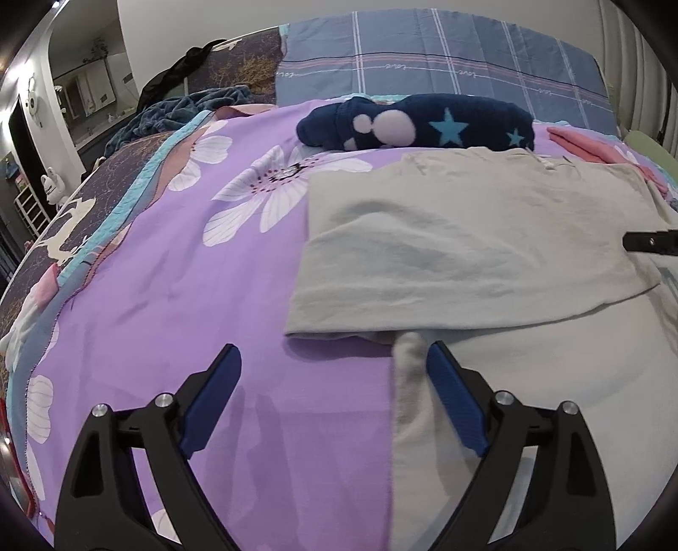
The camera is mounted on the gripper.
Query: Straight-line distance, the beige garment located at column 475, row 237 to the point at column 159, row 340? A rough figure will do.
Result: Best guess: 10 inches.
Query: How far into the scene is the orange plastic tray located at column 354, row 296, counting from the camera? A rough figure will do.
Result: I can't tell, because I don't see any orange plastic tray.
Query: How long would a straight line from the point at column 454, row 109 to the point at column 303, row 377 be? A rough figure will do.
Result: It comes to 14 inches.
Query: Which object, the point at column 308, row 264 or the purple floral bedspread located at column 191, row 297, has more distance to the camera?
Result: The purple floral bedspread located at column 191, row 297 lies farther out.
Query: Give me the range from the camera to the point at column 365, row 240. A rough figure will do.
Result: Roughly 6 inches from the viewpoint.
